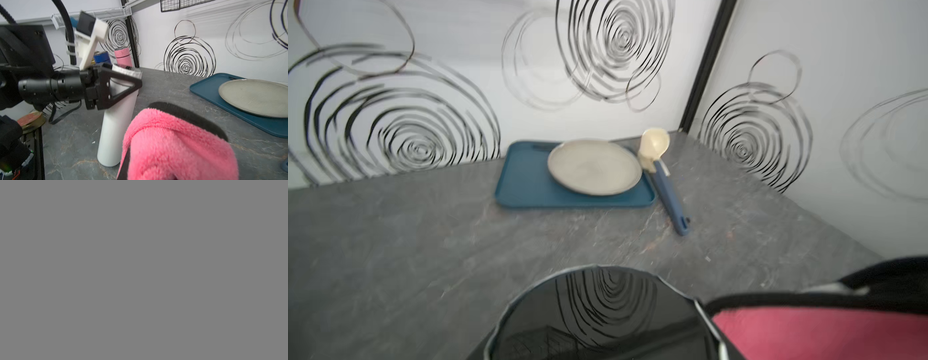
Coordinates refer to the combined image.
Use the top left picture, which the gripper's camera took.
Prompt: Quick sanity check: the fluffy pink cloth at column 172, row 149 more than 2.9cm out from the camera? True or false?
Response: true

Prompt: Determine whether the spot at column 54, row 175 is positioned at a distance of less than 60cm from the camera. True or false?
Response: true

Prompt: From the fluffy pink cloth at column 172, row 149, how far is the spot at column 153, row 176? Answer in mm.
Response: 15mm

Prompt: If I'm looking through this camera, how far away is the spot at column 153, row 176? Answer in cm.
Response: 5.3cm

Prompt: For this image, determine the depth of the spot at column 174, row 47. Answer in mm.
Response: 679mm

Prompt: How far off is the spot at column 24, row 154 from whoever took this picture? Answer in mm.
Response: 312mm

